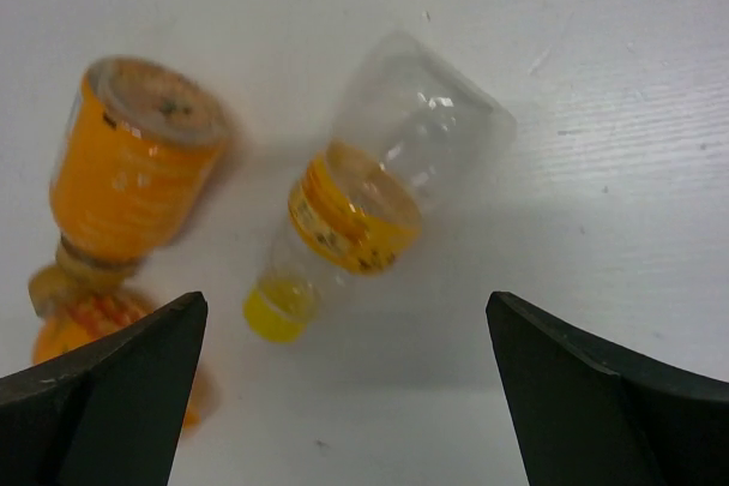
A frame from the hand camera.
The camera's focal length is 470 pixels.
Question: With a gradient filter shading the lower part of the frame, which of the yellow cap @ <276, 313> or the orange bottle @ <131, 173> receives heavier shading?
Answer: the yellow cap

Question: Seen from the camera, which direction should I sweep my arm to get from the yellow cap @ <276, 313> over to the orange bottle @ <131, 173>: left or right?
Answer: left

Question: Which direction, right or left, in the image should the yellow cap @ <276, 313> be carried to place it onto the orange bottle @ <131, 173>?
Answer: left

